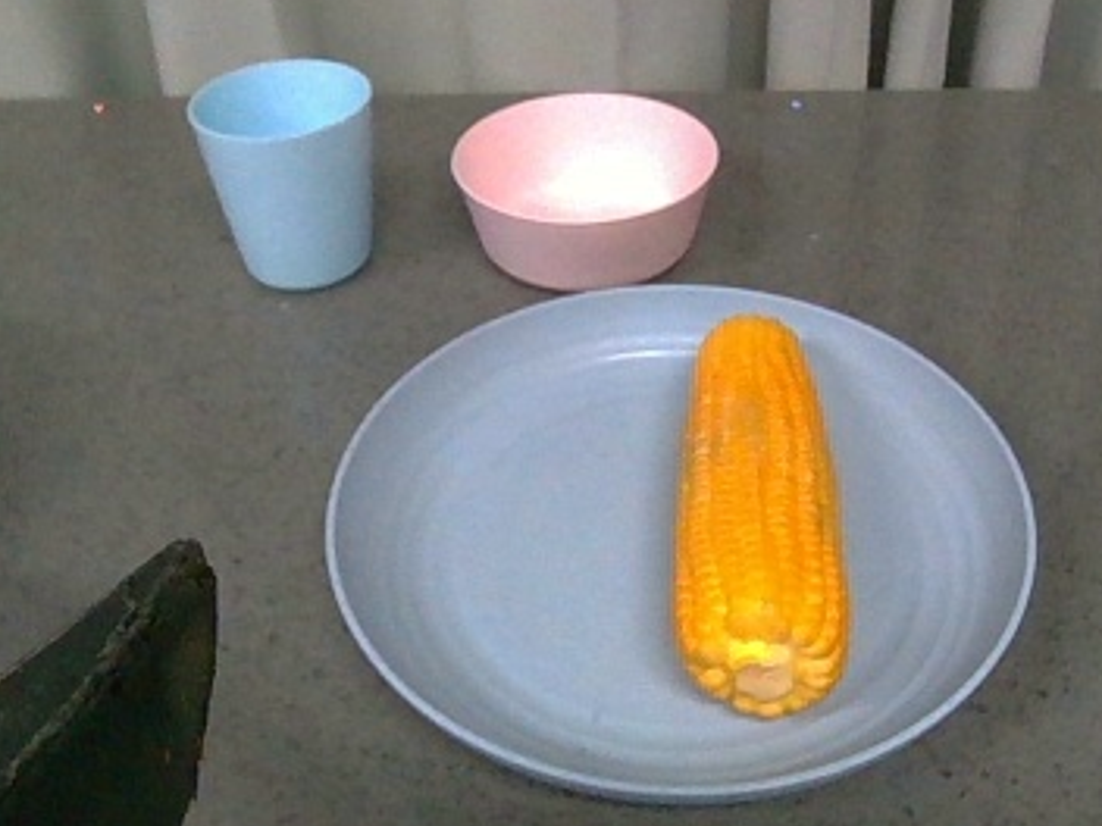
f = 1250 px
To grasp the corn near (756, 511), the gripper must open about 5 cm.
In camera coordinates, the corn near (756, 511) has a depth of 36 cm.
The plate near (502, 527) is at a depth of 42 cm.
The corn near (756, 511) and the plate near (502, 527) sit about 10 cm from each other.
